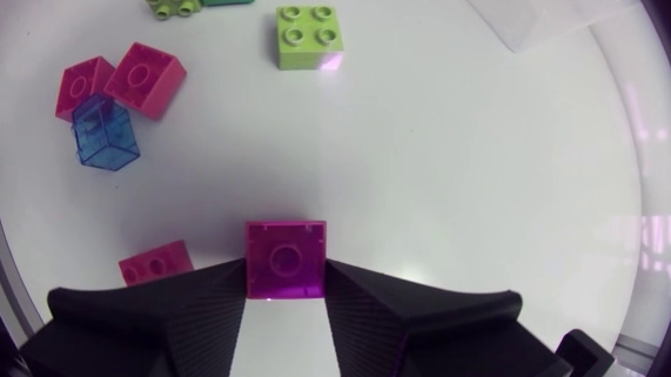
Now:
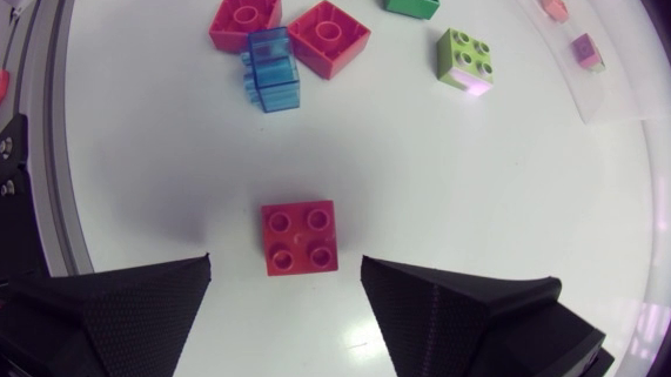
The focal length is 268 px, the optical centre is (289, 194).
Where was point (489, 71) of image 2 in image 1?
[332, 37]
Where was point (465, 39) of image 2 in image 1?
[295, 12]
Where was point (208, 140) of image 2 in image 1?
[84, 208]
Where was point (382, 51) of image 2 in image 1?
[210, 64]
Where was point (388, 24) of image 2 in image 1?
[216, 30]
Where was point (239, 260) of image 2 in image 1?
hidden
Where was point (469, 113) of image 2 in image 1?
[327, 92]
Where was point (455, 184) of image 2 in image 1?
[321, 182]
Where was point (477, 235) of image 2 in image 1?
[370, 229]
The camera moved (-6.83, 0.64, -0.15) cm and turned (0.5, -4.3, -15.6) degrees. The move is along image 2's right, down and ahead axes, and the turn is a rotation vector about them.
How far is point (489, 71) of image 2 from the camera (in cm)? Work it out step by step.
In image 1: (332, 37)
Lens distortion: too large to triangulate
Estimated depth ≈ 11.2 cm
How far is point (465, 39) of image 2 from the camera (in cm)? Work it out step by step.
In image 1: (295, 12)
Lens distortion: too large to triangulate
Estimated depth ≈ 11.4 cm
